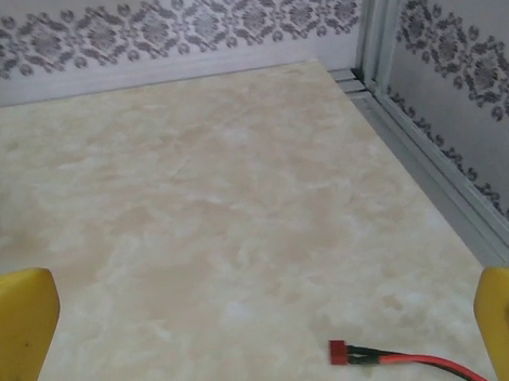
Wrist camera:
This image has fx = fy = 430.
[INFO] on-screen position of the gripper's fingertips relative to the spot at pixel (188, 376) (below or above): Above.
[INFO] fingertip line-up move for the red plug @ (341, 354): 4.8cm right, 16.7cm down.
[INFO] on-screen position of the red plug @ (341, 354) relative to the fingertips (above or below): Below.
